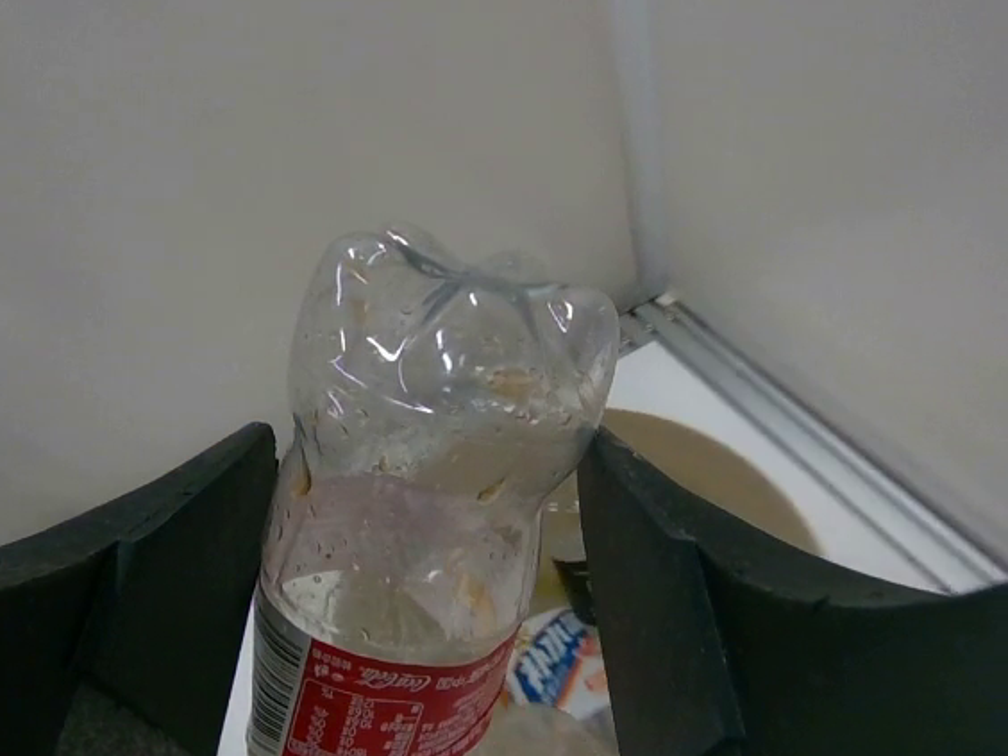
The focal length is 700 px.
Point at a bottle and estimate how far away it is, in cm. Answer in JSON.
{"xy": [449, 383], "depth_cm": 12.8}
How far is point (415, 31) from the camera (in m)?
0.557
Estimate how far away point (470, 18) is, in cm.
56.9
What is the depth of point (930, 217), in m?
0.433
